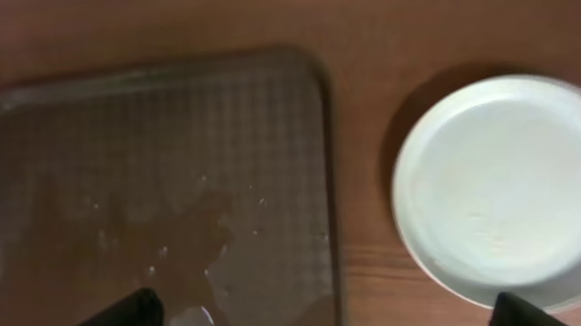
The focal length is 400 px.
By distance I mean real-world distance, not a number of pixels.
<question>Could you work out the distance between the spot at pixel (x=114, y=185) and the spot at pixel (x=243, y=133)?</question>
<answer>~14.9 cm</answer>
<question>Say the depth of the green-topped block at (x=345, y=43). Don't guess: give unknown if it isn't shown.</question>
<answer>unknown</answer>
